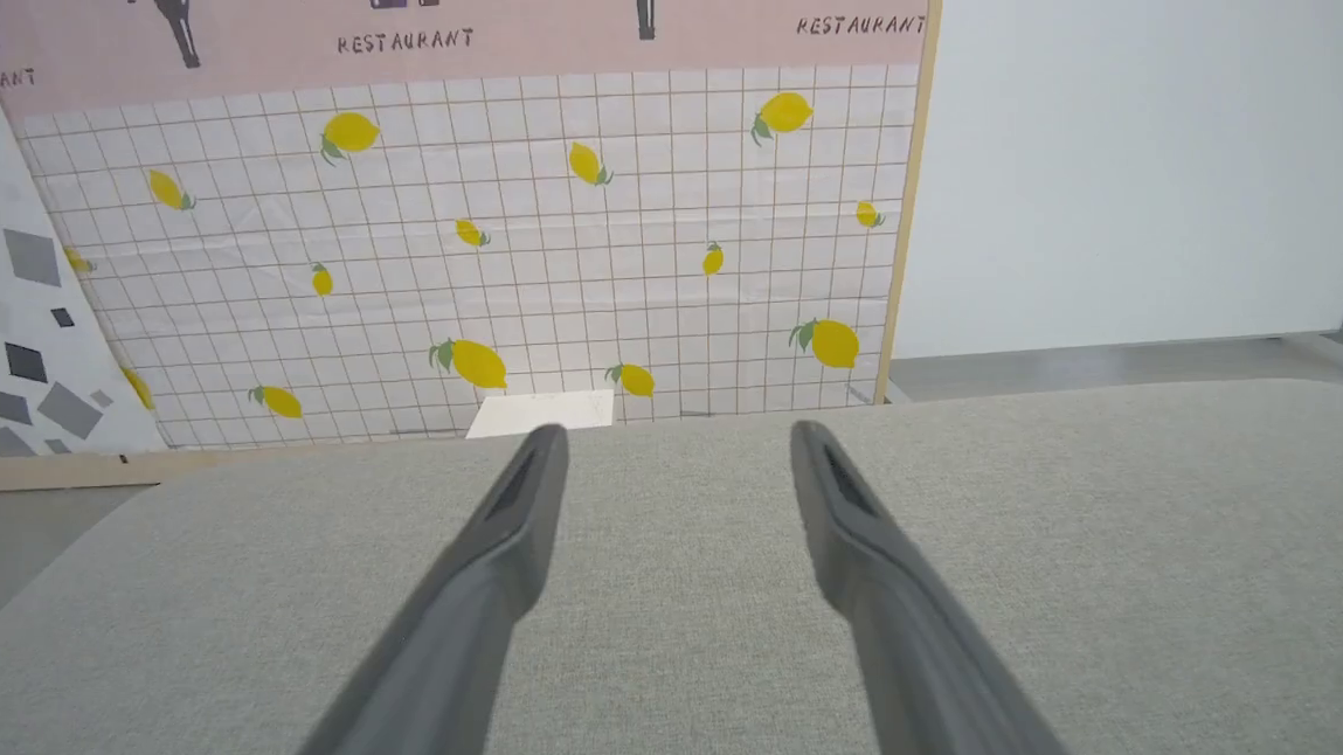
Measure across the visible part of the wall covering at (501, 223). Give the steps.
Physical span ≈ 122.5 cm
Opposite edges: (55, 223), (898, 223)
Span in pixels = 898 − 55 = 843 px
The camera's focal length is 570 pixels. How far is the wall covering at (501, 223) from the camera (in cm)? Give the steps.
Distance = focal length × physical span / span in pixels = 570 × 122.5 / 843 = 82.8 cm
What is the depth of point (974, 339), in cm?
115.8
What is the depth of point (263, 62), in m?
0.694
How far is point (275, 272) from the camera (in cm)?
82.5
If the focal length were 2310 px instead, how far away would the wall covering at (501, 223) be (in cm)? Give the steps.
Distance = focal length × physical span / span in pixels = 2310 × 122.5 / 843 = 335.7 cm
